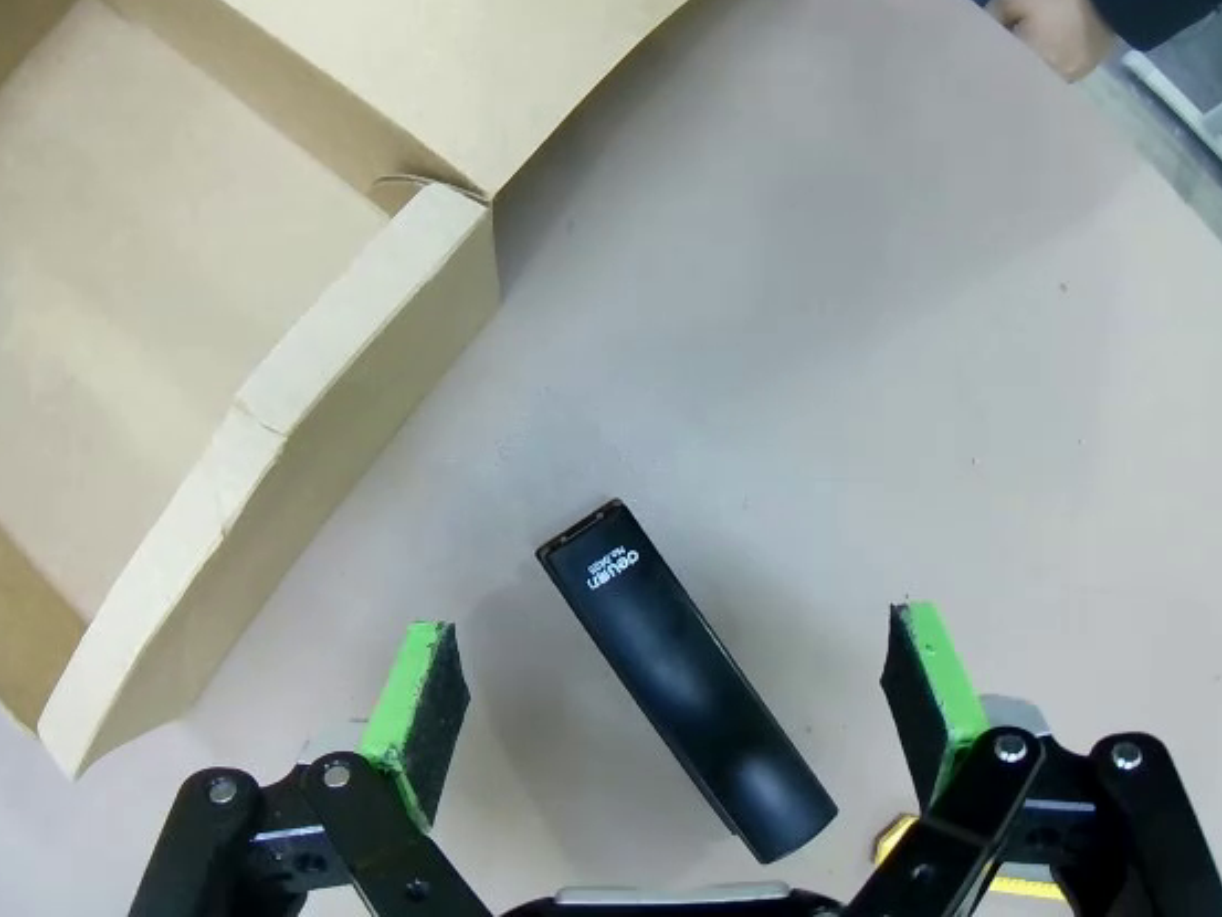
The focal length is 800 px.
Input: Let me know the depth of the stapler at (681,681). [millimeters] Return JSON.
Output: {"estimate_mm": 211}
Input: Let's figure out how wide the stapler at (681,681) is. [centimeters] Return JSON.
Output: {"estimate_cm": 2.9}
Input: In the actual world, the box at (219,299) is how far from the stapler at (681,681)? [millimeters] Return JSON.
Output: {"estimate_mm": 198}
